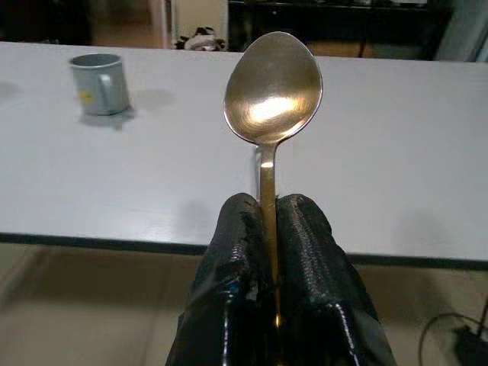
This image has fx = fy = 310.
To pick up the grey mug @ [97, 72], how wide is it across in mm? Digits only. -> 69
